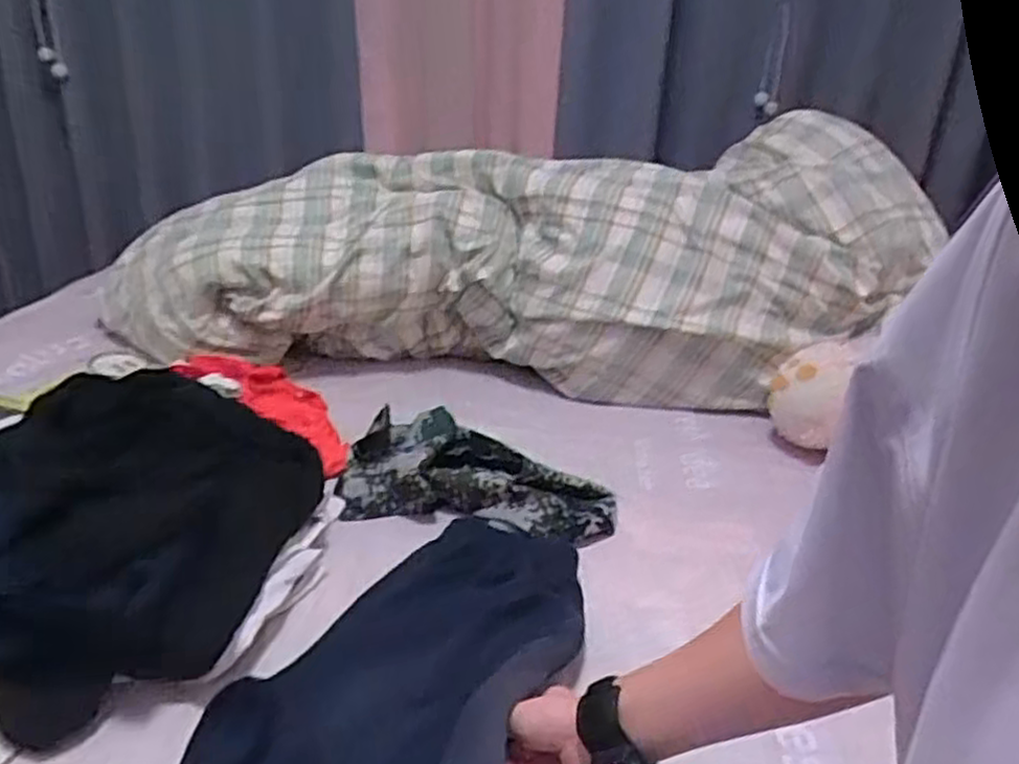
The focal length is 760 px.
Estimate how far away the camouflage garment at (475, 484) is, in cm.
97.9
